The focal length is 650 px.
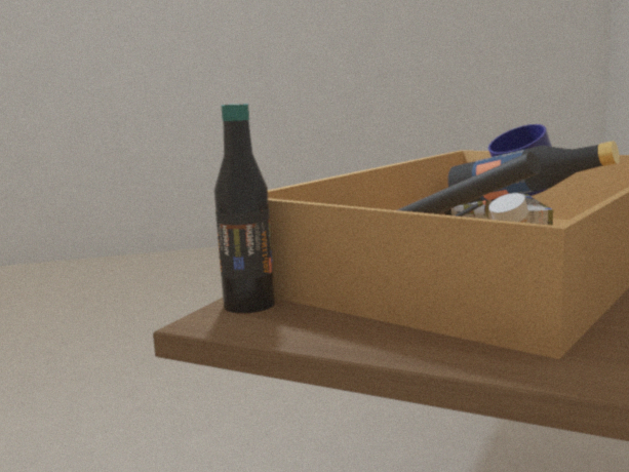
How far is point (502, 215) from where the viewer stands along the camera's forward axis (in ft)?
2.649

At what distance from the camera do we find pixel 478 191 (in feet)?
2.350

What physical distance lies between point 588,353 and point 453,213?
581mm

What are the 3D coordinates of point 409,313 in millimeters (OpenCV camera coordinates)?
(99, 80, 663)

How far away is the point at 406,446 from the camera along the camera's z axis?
1.594 metres

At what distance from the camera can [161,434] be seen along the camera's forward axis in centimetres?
172.9

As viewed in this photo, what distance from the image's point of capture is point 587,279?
61.3cm

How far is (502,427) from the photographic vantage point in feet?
5.431

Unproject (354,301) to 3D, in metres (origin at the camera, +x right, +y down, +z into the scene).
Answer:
(0.044, 0.071, 0.707)

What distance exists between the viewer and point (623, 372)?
53.5 centimetres

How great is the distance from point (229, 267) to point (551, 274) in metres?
0.348

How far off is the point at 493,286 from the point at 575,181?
602 millimetres

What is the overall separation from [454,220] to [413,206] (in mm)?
187

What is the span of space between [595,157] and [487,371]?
0.402 metres

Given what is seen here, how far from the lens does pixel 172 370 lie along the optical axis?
212.4cm

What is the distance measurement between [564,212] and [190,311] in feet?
6.139

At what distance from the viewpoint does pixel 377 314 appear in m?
0.691

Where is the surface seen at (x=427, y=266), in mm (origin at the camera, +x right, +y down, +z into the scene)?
(112, 30, 638)
